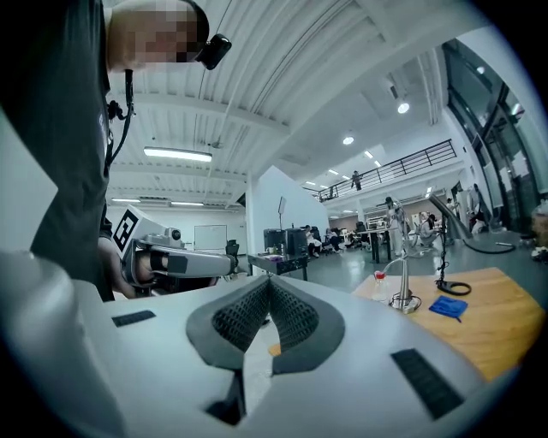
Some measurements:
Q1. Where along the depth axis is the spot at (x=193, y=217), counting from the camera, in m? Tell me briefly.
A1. Close to 4.76 m.

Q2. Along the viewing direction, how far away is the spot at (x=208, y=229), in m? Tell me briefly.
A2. Somewhere near 4.76 m.

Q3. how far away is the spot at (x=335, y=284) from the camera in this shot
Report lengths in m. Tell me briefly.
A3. Roughly 2.05 m from the viewpoint.

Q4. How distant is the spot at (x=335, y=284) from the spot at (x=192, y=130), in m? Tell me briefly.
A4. Straight line: 3.61 m.

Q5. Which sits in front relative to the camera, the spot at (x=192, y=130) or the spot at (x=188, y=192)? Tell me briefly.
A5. It's the spot at (x=192, y=130).

